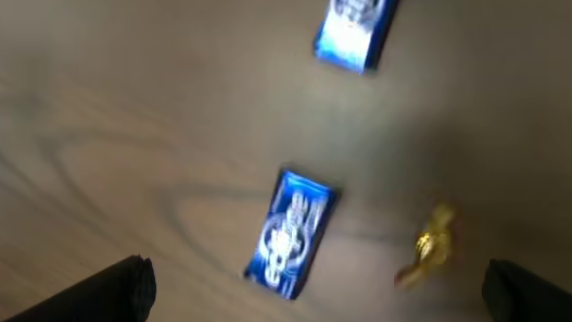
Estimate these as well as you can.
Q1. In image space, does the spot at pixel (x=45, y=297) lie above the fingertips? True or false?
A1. False.

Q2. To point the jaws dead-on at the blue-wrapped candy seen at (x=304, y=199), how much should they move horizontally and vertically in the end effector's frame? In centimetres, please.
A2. The alignment correction needed for the blue-wrapped candy seen at (x=304, y=199) in the tool frame is 1.3 centimetres to the left and 5.4 centimetres down.

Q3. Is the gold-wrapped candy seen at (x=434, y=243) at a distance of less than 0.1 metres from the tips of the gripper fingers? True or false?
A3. false

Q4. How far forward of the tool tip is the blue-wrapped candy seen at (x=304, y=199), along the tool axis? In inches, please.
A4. It's 4.0 inches.

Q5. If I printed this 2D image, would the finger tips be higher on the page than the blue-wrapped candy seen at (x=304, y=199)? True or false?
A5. False.

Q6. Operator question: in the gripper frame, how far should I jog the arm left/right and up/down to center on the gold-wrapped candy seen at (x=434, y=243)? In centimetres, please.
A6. Go 6.5 centimetres to the right and 7.7 centimetres down.

